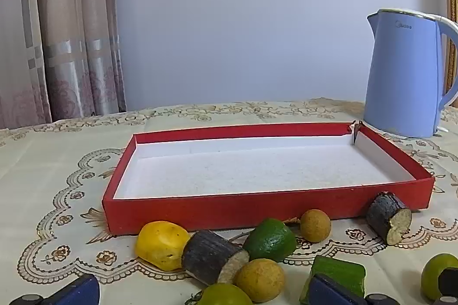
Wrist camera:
A gripper closing on the dark-skinned cut stick needs an opening of about 38mm.
Out of the smaller brown ball and the dark-skinned cut stick, closest to the camera is the dark-skinned cut stick.
From the lens, the brown round fruit is about 195mm away.
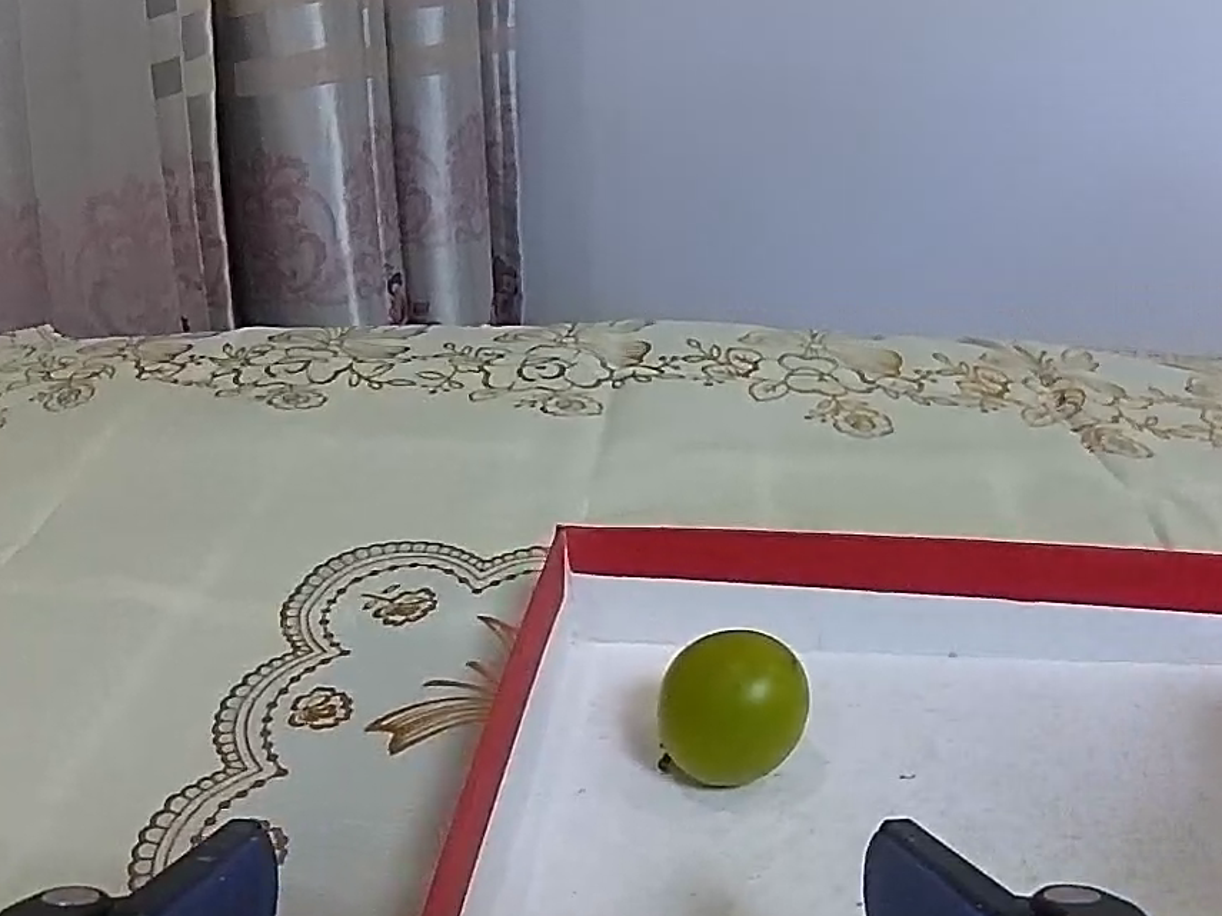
A gripper closing on the green fruit needs an opening of about 34mm.
From the lens, the green fruit is about 229mm away.
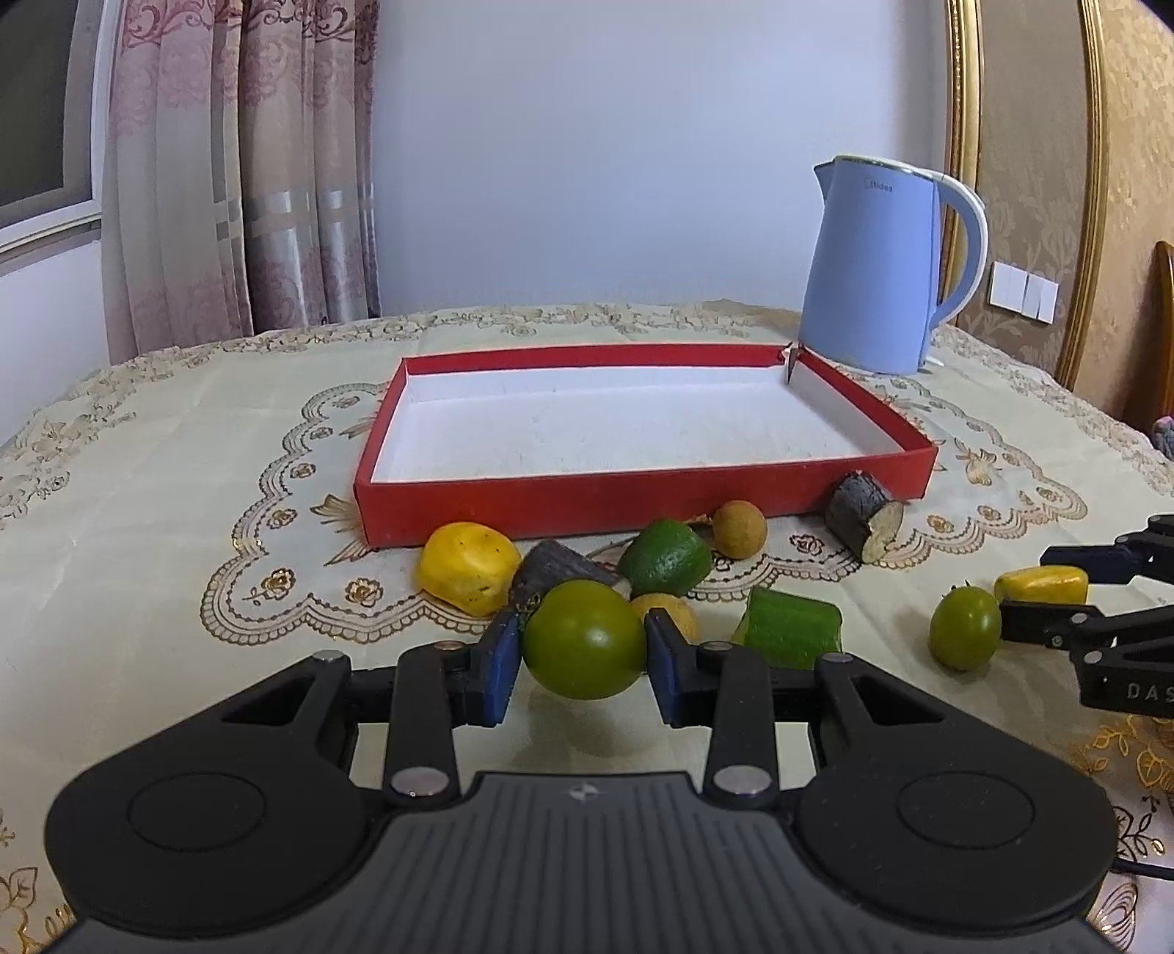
A gripper closing on the small round tan fruit needs an opening of about 26mm.
From the lens, the dark-barked stub is about 237mm away.
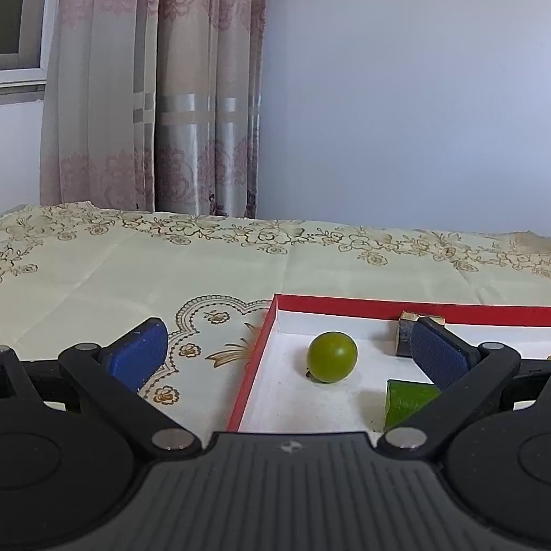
A gripper closing on the round green fruit needs an opening of about 34mm.
From the lens, the green cylinder is about 201mm away.
